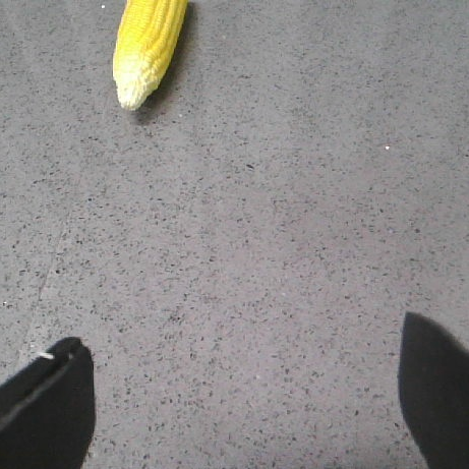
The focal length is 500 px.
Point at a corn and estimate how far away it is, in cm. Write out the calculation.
Position in the image: (152, 22)
Endpoints: (116, 43), (170, 58)
Size in the image = sqrt((170 - 116)**2 + (58 - 43)**2) = 56 px
Actual size ~ 4.4 cm
Distance = focal length * actual size / size in the image = 500 * 4.4 / 56 = 39.3 cm
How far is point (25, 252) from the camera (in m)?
0.326
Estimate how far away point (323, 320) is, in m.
0.294
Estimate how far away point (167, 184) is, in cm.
36.2
